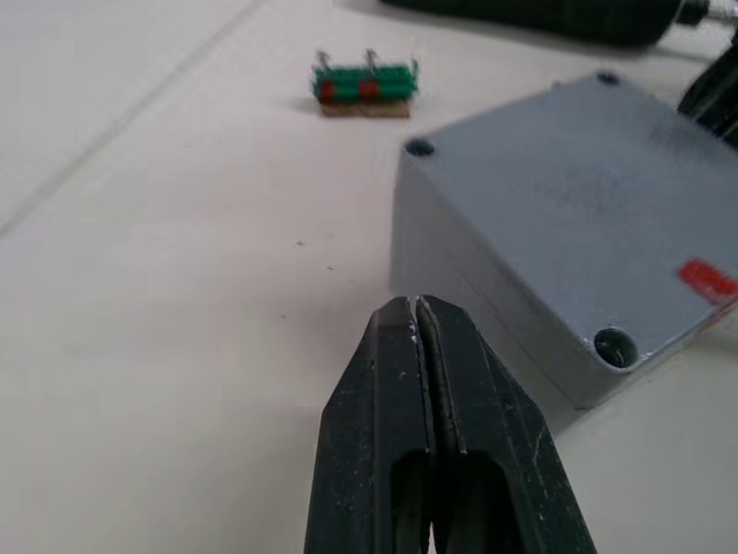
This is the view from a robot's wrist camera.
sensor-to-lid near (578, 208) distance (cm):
11
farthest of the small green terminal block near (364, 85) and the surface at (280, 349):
small green terminal block near (364, 85)
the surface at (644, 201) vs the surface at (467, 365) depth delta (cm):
4
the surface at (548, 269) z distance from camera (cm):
10
